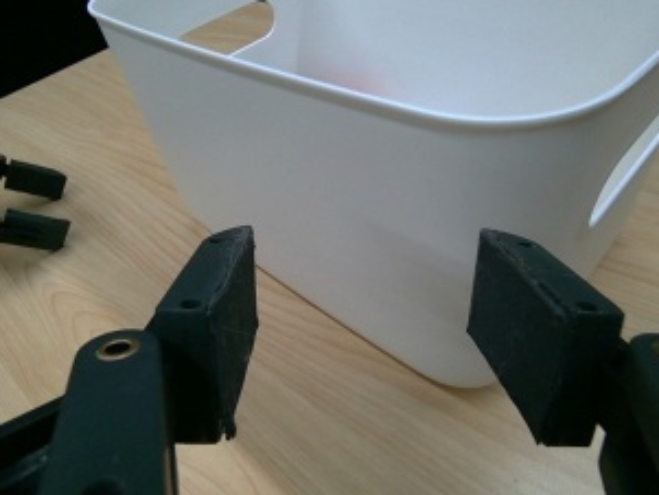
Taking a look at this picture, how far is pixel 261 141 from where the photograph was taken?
18.4 cm

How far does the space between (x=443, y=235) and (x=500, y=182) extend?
0.094 ft

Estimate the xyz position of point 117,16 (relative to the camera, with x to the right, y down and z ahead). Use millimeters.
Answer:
(-115, -125, 256)

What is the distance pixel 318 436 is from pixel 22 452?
16.6cm

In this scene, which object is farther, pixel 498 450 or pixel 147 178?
pixel 147 178

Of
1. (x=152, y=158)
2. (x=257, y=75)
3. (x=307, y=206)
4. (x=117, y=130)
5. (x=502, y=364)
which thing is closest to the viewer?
(x=502, y=364)

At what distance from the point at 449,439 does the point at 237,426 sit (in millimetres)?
98

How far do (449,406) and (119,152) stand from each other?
36.1 cm

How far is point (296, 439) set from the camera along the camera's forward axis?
0.712 feet

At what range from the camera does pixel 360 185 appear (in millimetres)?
158

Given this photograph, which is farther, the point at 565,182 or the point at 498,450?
the point at 498,450

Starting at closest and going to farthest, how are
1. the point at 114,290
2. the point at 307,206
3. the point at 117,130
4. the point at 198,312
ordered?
the point at 198,312
the point at 307,206
the point at 114,290
the point at 117,130

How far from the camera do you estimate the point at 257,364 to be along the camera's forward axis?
24.9 cm

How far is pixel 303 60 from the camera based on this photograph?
1.196 ft

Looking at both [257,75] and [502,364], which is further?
[257,75]

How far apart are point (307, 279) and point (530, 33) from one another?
7.25 inches

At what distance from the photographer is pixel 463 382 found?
20.8cm

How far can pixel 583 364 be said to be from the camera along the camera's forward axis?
75 mm

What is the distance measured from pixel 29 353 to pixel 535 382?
0.947ft

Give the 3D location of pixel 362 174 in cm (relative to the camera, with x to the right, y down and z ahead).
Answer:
(1.1, -2.4, 15.3)

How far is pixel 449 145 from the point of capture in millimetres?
123

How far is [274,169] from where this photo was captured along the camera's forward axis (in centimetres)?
19.1

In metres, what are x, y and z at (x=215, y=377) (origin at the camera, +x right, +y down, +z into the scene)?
(-0.018, 0.021, 0.077)
